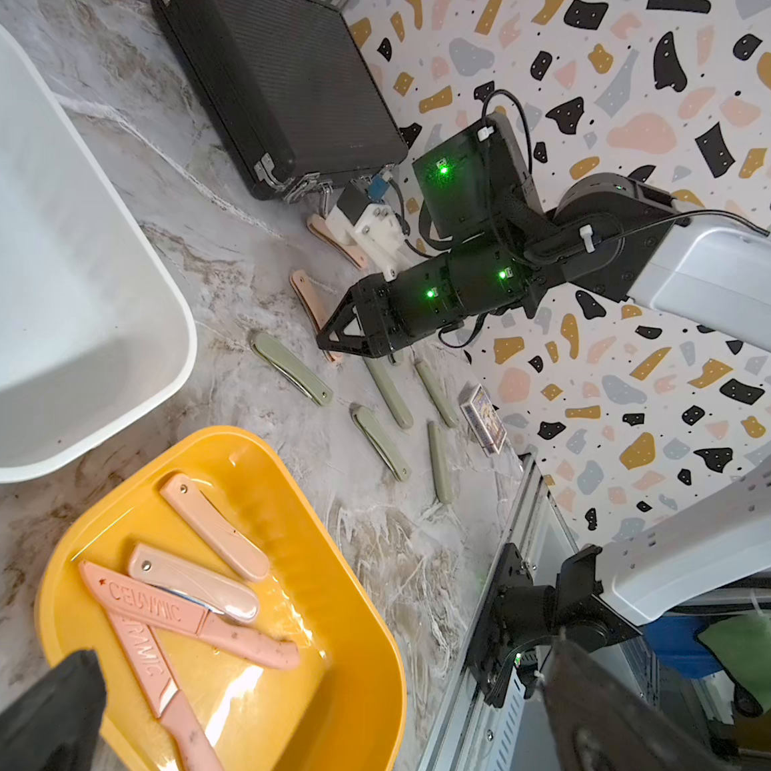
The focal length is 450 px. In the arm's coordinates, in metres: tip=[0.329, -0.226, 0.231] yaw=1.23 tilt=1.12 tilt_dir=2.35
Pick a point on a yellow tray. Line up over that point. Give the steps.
Yellow tray: pixel (375, 642)
Going straight down, the gripper lands at: (49, 666)
Error right in the picture ≈ 0.200 m
Error up in the picture ≈ 0.014 m
Picture right, in the arm's axes = (cos(yaw), sin(yaw)) = (cos(1.23), sin(1.23)) = (0.334, 0.942)
Picture up, in the arm's axes = (-sin(yaw), cos(yaw)) = (-0.942, 0.334)
Move = error right × picture right + error up × picture up = 0.200 × (0.334, 0.942) + 0.014 × (-0.942, 0.334) = (0.054, 0.193) m
Target = tip + move = (0.329, -0.226) + (0.054, 0.193) = (0.383, -0.033) m
Distance to move = √(0.054² + 0.193²) = 0.200 m
Lined up before moving (within 0.02 m)? 0.200 ≥ 0.02, so no
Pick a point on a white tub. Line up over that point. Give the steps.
White tub: pixel (136, 276)
Going straight down, the gripper lands at: (49, 666)
Error right in the picture ≈ -0.015 m (measured parallel to the ground, though from here the point appears right of the landing spot)
Error up in the picture ≈ 0.206 m
Picture right, in the arm's axes = (cos(yaw), sin(yaw)) = (cos(1.23), sin(1.23)) = (0.334, 0.942)
Picture up, in the arm's axes = (-sin(yaw), cos(yaw)) = (-0.942, 0.334)
Move = error right × picture right + error up × picture up = -0.015 × (0.334, 0.942) + 0.206 × (-0.942, 0.334) = (-0.199, 0.055) m
Target = tip + move = (0.329, -0.226) + (-0.199, 0.055) = (0.130, -0.171) m
Distance to move = √((-0.199)² + 0.055²) = 0.206 m
Lined up before moving (within 0.02 m)? 0.206 ≥ 0.02, so no
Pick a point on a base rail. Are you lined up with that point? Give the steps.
Base rail: pixel (452, 719)
Going straight down, the gripper lands at: (49, 666)
Error right in the picture ≈ 0.378 m
Error up in the picture ≈ -0.046 m
Picture right, in the arm's axes = (cos(yaw), sin(yaw)) = (cos(1.23), sin(1.23)) = (0.334, 0.942)
Picture up, in the arm's axes = (-sin(yaw), cos(yaw)) = (-0.942, 0.334)
Move = error right × picture right + error up × picture up = 0.378 × (0.334, 0.942) + (-0.046) × (-0.942, 0.334) = (0.170, 0.341) m
Target = tip + move = (0.329, -0.226) + (0.170, 0.341) = (0.499, 0.115) m
Distance to move = √(0.170² + 0.341²) = 0.381 m
Lined up (within 0.02 m)? 0.381 ≥ 0.02, so no
